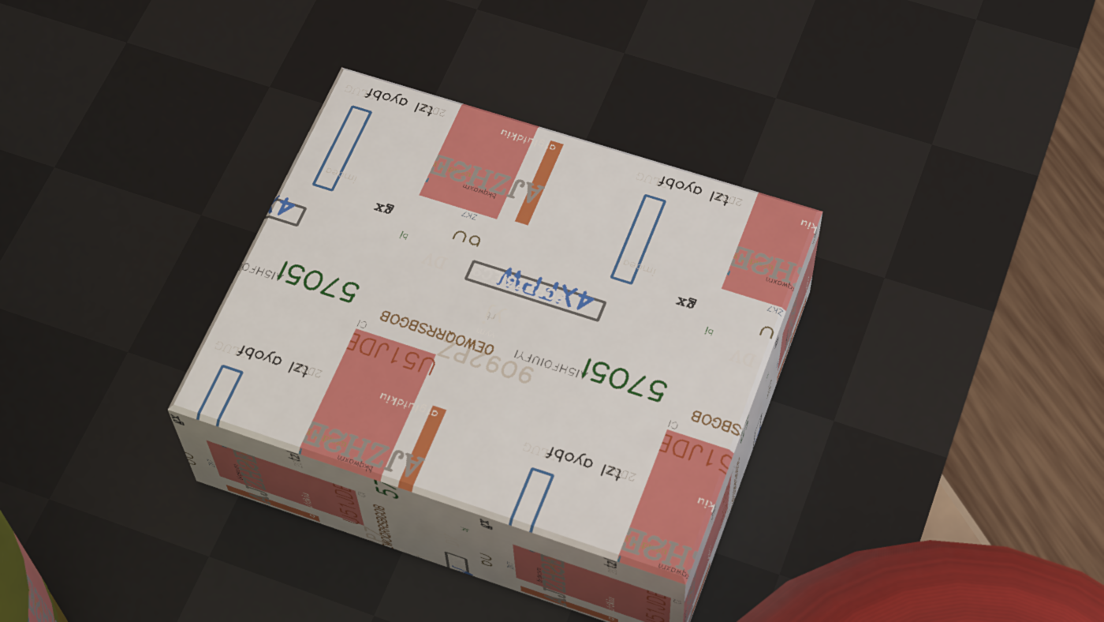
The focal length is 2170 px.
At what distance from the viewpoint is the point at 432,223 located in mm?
348

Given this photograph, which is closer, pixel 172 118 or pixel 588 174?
pixel 588 174

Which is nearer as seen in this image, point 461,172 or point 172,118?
point 461,172

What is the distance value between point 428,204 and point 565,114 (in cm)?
5.1

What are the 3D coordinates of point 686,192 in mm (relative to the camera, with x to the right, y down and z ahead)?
(22, -19, 350)

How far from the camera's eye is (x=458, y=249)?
1.134 feet

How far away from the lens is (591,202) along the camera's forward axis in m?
0.349

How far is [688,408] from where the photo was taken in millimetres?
331

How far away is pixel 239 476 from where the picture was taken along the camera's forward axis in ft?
1.141

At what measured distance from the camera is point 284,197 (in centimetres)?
35.1

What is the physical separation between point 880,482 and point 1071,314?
0.754 meters

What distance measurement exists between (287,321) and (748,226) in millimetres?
75

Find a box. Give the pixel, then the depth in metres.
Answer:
[501,350], 0.337 metres

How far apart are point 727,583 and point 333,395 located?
70 millimetres

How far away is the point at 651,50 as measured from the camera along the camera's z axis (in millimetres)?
398

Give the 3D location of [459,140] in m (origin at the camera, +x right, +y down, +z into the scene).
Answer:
(-0.015, -0.028, 0.356)

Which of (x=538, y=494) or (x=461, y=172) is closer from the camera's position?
(x=538, y=494)

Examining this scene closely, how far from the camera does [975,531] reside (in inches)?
13.84
